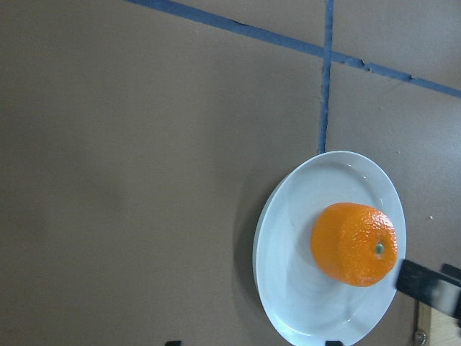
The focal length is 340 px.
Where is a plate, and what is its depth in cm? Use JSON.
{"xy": [311, 308], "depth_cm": 32.5}
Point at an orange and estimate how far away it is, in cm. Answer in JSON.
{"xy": [353, 239], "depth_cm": 28.3}
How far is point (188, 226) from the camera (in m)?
0.268
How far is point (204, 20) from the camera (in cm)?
26.9
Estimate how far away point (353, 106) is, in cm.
34.7
